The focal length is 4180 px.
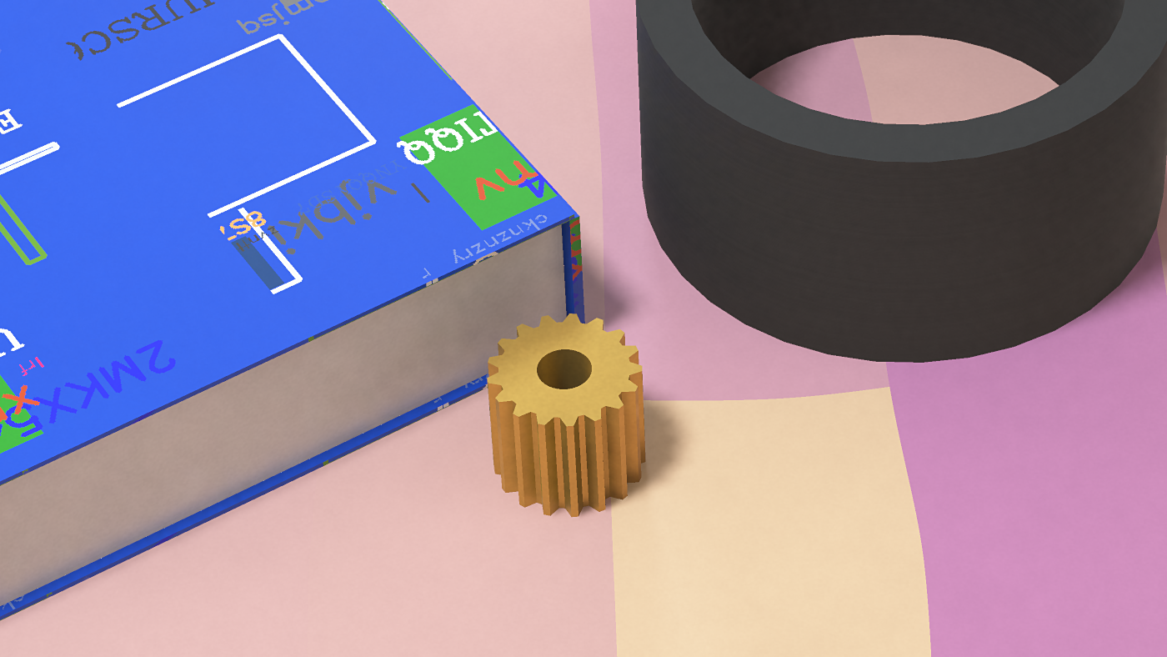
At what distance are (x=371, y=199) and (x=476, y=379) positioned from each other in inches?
1.47

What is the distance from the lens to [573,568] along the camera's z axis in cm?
69.5

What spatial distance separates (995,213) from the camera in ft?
2.303

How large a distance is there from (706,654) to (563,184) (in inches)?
4.48

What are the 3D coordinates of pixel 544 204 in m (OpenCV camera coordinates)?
(-0.007, -0.021, 0.711)

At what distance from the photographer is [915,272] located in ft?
2.328

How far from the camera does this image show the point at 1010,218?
70.4 cm

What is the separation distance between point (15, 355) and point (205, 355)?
0.032 meters

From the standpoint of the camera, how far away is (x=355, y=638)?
27.03 inches

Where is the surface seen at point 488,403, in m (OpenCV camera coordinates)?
(-0.016, 0.013, 0.722)

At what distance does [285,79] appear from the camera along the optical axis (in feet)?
2.412

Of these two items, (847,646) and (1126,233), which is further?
(1126,233)

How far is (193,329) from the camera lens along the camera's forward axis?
0.693m

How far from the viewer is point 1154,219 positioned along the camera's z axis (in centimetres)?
74.3

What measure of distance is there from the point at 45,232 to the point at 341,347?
56 millimetres

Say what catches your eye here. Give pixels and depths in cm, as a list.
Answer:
- gear (567, 414): 68.9 cm

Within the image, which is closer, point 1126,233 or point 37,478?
point 37,478
